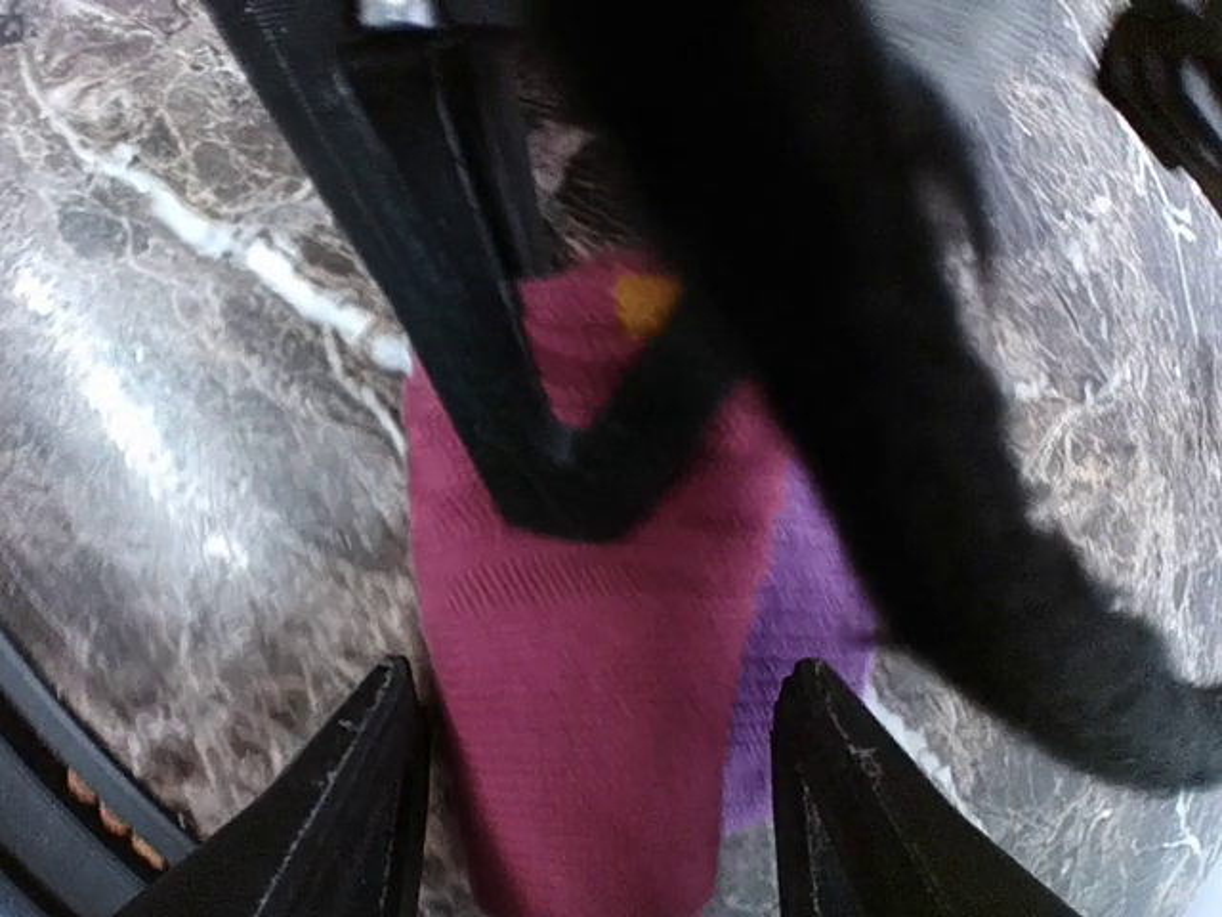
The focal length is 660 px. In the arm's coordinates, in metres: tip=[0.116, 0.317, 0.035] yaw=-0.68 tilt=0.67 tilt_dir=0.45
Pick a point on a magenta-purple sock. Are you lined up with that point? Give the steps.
Magenta-purple sock: pixel (812, 610)
Spot straight below the gripper: (600, 693)
Offset right in the image ≈ 0.049 m
Offset up in the image ≈ 0.002 m
Image right, in the arm's axes = (cos(yaw), sin(yaw)) = (cos(-0.68), sin(-0.68)) = (0.778, -0.629)
Image up, in the arm's axes = (-sin(yaw), cos(yaw)) = (0.629, 0.778)
Move = offset right × image right + offset up × image up = 0.049 × (0.778, -0.629) + 0.002 × (0.629, 0.778) = (0.039, -0.029) m
New position = tip + move = (0.116, 0.317) + (0.039, -0.029) = (0.155, 0.288) m
Distance to move = √(0.039² + (-0.029)²) = 0.049 m
Lined up (within 0.02 m)? 0.049 ≥ 0.02, so no
